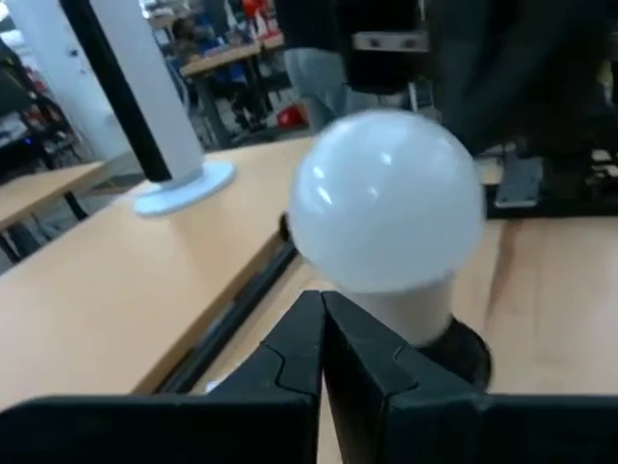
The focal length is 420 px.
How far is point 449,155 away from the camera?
112mm

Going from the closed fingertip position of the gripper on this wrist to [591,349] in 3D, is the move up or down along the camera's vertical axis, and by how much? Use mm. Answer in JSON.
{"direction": "down", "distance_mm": 83}

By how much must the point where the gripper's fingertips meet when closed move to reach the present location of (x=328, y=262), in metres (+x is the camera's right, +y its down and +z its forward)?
(0.002, -0.012, 0.000)

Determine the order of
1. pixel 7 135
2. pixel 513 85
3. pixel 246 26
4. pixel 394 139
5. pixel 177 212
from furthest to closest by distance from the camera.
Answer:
1. pixel 246 26
2. pixel 7 135
3. pixel 177 212
4. pixel 513 85
5. pixel 394 139

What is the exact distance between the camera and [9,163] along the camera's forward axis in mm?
2224

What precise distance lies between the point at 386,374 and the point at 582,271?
487 mm

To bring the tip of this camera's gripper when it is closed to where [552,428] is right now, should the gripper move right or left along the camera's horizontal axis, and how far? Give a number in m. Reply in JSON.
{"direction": "right", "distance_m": 0.017}

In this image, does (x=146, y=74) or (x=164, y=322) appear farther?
(x=146, y=74)

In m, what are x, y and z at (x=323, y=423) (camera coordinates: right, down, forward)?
(0.014, 0.179, 0.389)

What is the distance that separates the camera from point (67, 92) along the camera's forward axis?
4.28 m

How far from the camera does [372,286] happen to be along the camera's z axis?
10.9 centimetres

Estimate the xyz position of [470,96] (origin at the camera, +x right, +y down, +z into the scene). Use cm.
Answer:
(6.3, -5.3, 16.6)

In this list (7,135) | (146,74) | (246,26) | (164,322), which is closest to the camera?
(164,322)

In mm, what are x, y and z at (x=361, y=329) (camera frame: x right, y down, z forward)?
(10, 19, 81)

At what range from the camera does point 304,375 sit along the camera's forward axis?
0.06m

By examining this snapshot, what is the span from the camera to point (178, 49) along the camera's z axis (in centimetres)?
323.2

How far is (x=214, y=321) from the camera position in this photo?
1.925 feet

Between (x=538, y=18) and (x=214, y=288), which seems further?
(x=214, y=288)

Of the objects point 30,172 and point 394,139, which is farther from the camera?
point 30,172

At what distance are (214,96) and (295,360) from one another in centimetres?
330.7

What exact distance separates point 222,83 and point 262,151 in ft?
7.05

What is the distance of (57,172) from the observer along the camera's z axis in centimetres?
177.8

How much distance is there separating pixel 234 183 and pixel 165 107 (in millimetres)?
244

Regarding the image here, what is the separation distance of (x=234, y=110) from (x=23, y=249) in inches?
78.14

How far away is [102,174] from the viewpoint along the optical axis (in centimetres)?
164.5

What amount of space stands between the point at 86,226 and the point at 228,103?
232.9 centimetres

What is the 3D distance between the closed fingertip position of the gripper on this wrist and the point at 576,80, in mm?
148
